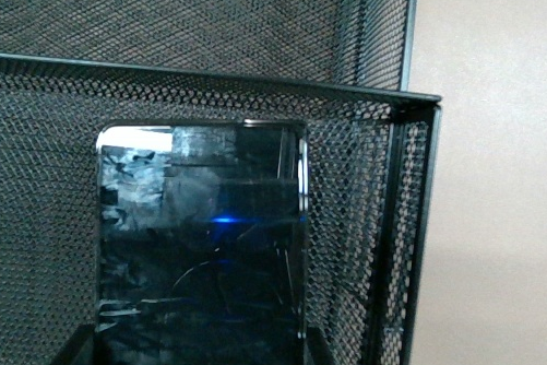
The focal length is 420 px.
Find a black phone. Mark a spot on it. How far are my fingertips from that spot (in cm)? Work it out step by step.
Where the fingertips would meet: pixel (203, 344), depth ≈ 16.4 cm
Black phone: pixel (204, 199), depth ≈ 13.9 cm
Ahead = object depth - fingertip depth = 13.9 - 16.4 = -2.5 cm
Right of the fingertips ≈ 0.2 cm
Down from the fingertips ≈ -5.7 cm
Straight-line distance = √(ahead² + right² + down²) = √((-2.5)² + 0.2² + (-5.7)²) = 6.2 cm
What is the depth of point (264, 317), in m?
0.14
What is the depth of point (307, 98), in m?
0.16
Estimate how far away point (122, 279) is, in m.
0.14
